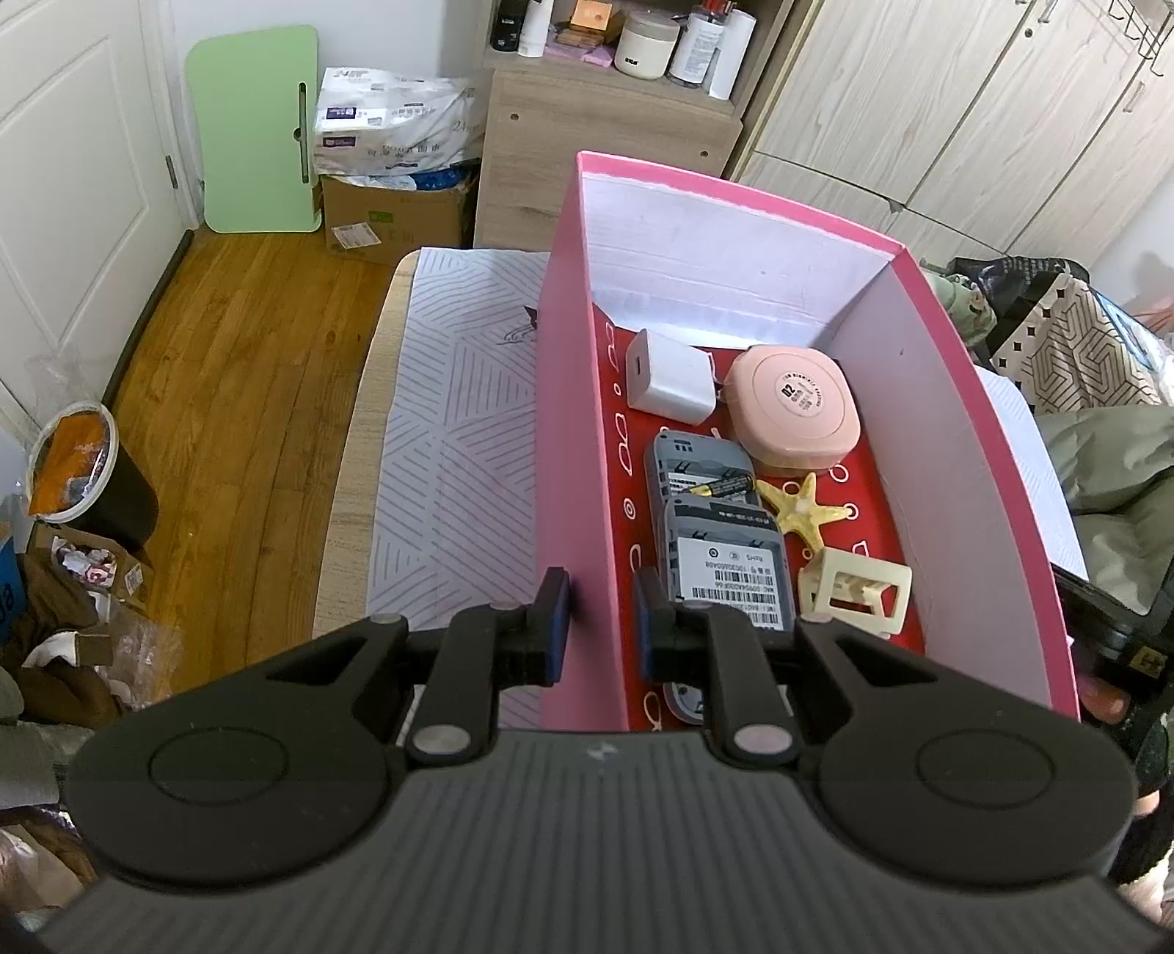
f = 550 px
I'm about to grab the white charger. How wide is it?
Roughly 4.9 centimetres.

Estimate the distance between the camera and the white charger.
Roughly 27.5 centimetres.

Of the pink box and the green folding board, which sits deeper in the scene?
The green folding board.

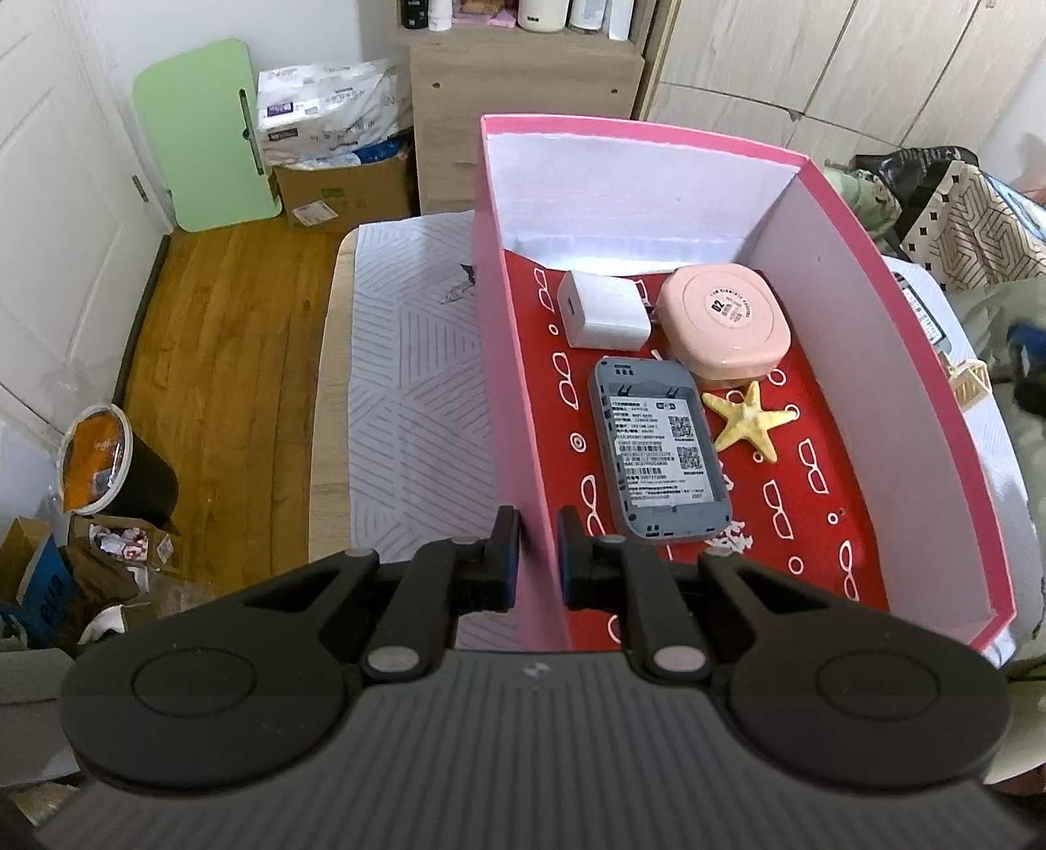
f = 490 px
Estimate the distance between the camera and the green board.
Roughly 88.9 centimetres.

